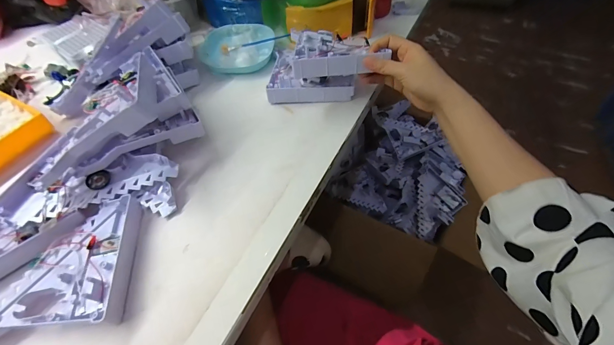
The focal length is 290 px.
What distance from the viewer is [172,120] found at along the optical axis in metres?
0.382

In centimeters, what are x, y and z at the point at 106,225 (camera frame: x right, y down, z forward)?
(-22.9, 6.0, 33.0)

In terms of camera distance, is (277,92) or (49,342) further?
(277,92)

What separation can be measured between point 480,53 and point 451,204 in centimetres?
121.8

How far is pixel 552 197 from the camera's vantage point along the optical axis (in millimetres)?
314

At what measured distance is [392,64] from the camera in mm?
376

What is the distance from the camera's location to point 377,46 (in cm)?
39.9

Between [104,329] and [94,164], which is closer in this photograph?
[104,329]

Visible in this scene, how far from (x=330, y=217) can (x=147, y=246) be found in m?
0.522

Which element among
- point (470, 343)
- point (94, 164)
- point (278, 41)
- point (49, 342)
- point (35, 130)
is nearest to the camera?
point (49, 342)

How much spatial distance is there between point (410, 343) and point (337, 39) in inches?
17.55

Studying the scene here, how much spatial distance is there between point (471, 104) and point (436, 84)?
48 mm

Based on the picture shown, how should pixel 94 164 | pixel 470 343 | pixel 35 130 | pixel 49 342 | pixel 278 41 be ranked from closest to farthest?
pixel 49 342, pixel 94 164, pixel 35 130, pixel 278 41, pixel 470 343

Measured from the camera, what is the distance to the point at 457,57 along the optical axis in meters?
1.702

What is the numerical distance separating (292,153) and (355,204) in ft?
1.402

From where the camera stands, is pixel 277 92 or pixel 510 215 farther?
pixel 277 92

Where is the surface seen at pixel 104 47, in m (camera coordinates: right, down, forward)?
(-0.294, -0.182, 0.420)

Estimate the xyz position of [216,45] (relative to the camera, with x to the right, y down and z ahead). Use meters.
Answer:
(-0.173, -0.241, 0.550)

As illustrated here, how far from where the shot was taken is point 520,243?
0.322 m

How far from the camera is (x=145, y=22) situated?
42.3 centimetres

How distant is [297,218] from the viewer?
0.344 m

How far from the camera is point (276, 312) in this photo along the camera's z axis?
494 mm

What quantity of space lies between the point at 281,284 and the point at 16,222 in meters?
0.377
